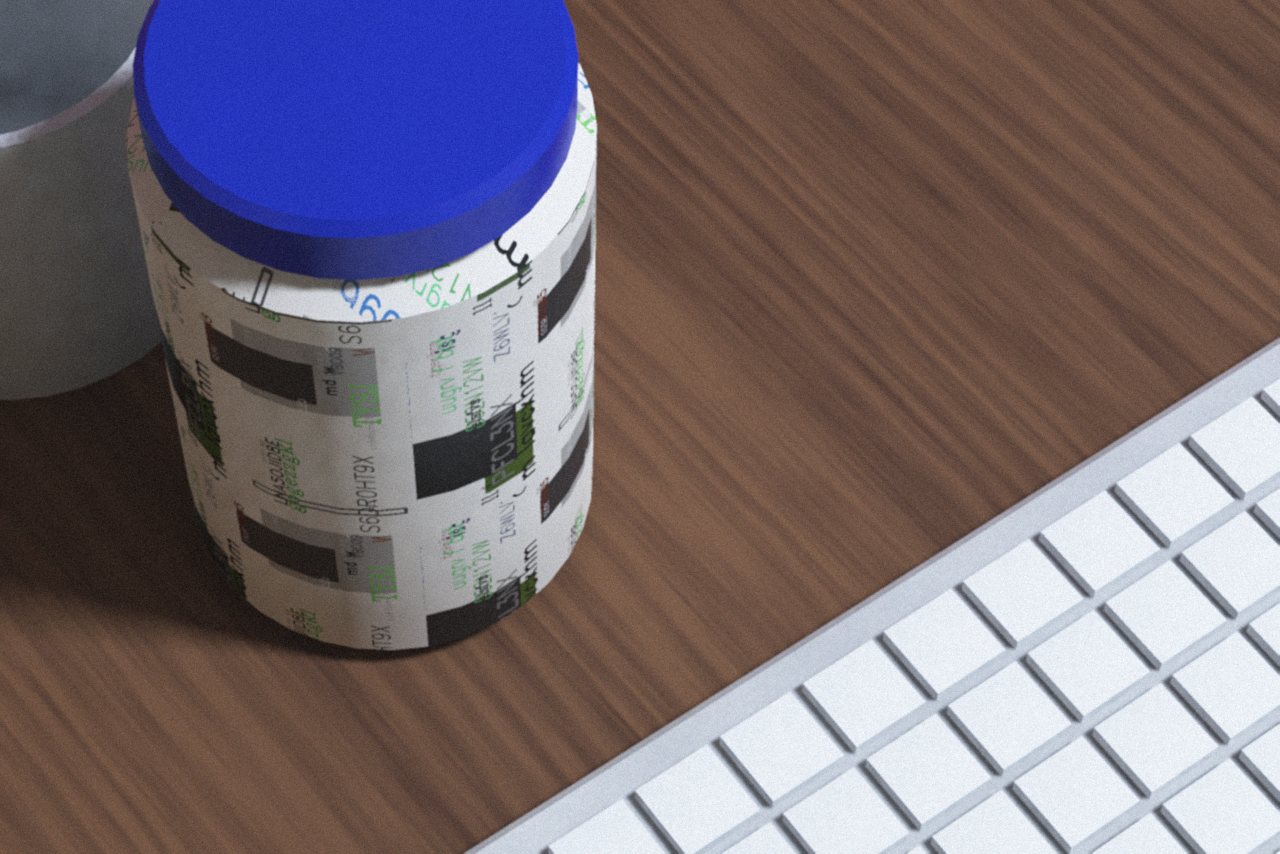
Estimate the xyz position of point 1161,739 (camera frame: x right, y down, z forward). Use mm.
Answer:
(95, 57, 557)

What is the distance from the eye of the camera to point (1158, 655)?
567 millimetres

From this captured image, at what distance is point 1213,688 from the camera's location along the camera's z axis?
0.56 m

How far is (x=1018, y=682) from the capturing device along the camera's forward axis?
563 millimetres

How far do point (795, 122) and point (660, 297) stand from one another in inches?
2.17

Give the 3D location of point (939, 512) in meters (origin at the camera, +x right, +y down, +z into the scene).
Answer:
(0.059, 0.017, 0.603)

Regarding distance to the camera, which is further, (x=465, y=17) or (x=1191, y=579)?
(x=1191, y=579)

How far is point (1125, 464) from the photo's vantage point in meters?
0.59

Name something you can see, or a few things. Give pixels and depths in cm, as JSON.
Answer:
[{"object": "jar", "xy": [374, 299], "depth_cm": 48.7}]

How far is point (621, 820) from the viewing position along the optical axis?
1.791 ft

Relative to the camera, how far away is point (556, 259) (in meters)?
0.50

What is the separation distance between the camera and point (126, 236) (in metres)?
0.59

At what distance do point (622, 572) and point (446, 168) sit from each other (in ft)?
0.45

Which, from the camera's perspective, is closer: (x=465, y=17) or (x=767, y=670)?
(x=465, y=17)

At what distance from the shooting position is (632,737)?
57.4cm

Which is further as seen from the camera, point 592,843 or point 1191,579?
point 1191,579

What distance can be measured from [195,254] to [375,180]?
35 mm

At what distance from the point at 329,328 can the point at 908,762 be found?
0.14m
